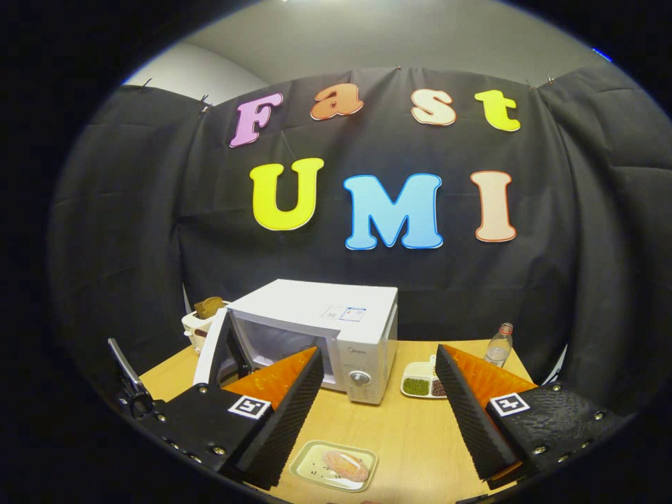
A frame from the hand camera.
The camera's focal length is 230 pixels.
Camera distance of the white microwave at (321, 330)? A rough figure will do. 394 millimetres
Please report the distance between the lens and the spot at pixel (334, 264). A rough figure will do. 808 millimetres
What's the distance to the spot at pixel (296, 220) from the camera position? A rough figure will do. 813 millimetres
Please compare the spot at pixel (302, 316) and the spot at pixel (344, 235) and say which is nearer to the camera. the spot at pixel (302, 316)
